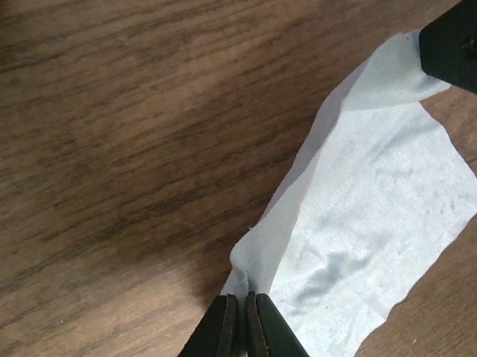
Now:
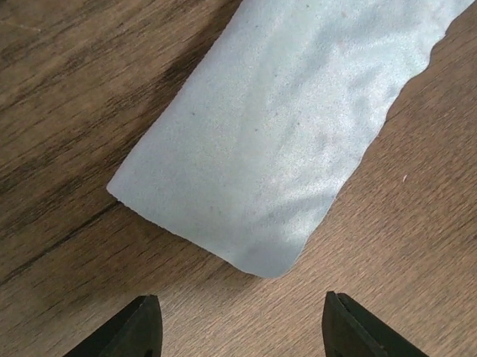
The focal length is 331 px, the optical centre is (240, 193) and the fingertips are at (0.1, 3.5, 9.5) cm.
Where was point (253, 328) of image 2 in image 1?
out of view
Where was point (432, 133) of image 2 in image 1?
[439, 310]
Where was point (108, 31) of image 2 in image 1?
[234, 229]
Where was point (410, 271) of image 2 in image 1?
out of view
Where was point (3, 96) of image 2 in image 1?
[161, 263]
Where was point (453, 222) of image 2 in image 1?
out of view
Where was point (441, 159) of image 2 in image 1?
[443, 330]
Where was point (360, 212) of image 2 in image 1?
out of view
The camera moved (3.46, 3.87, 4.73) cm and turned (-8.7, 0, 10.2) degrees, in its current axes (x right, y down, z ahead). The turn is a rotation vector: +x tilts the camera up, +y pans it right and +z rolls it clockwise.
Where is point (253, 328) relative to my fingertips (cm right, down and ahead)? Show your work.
Same point in image 1: out of view, so can't triangulate
Estimated depth ≈ 12.2 cm
Right of the camera = (x - centre x) × depth / focal length = (253 - 240) × 12.2 / 331 = 0.5 cm
Down from the camera = (y - centre y) × depth / focal length = (328 - 193) × 12.2 / 331 = 5.0 cm
From the fingertips = (right, down, depth) - fingertips = (0.5, 5.0, 12.2) - (0.1, 3.5, 9.5) = (0.4, 1.5, 2.7) cm
Between the fingers? no
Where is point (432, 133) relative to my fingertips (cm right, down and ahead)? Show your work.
Same point in image 1: (439, 310)
Lens distortion: small
Corrected for the turn = (439, 310) rotated by (8.7, 0, -10.2) degrees = (445, 221)
Disparity in y = 221 - 133 = 88 px
Pixels from centre = 221 - 193 = 28 px
Depth = (focal length × move down - pixels from centre × move ahead) / disparity = (331 × 3.87 - 28 × 4.73) / 88 = (1280.97 - 132.44) / 88 = 1148.53 / 88 = 13.1 cm
Right of the camera = (x - centre x) × depth / focal length = (432 - 240) × 13.1 / 331 = 7.6 cm
Down from the camera = (y - centre y) × depth / focal length = (133 - 193) × 13.1 / 331 = -2.4 cm
From the fingertips = (right, down, depth) - fingertips = (7.6, -2.4, 13.1) - (0.1, 3.5, 9.5) = (7.5, -5.9, 3.6) cm
Between the fingers? no
